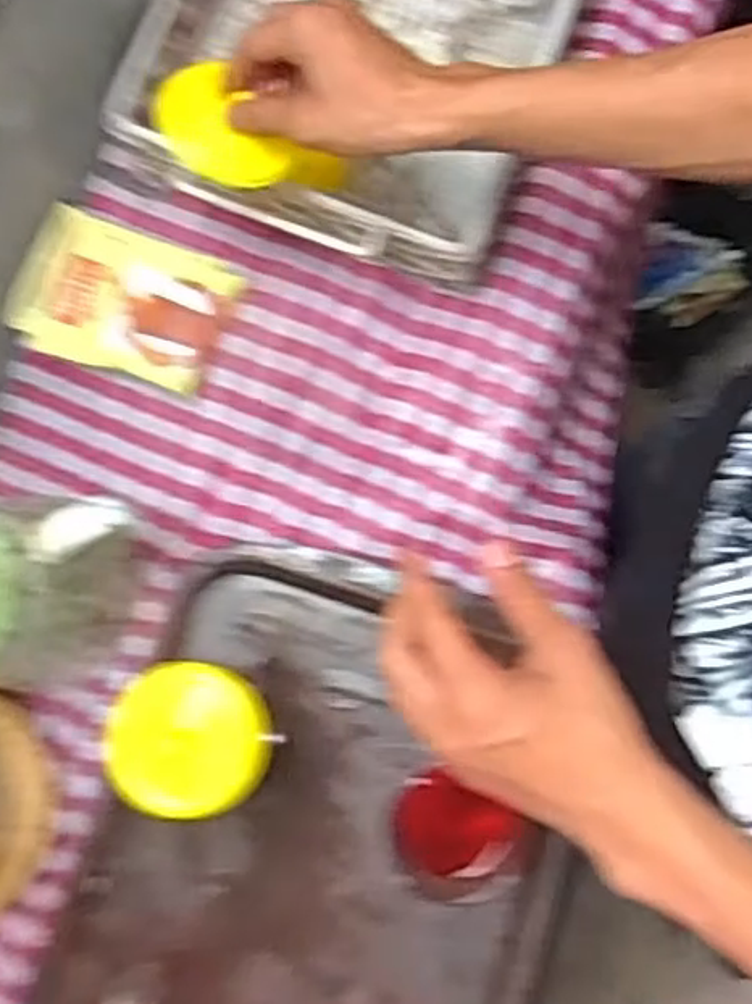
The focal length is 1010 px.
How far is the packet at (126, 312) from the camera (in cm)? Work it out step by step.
Opposite edges: (20, 266), (220, 339)
Actual span ~ 14.3 cm
Span in pixels = sqrt((220 - 20)**2 + (339 - 266)**2) = 213 px
Distance from the camera = focal length * actual span / span in pixels = 1010 * 14.3 / 213 = 67.8 cm
